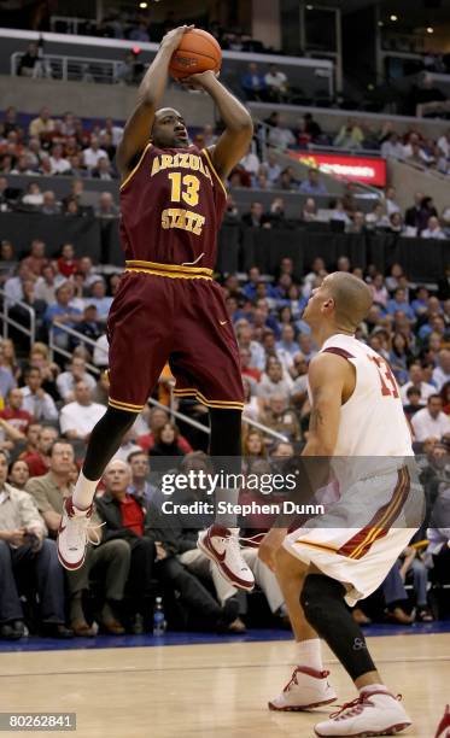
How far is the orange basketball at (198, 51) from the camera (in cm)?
582.0
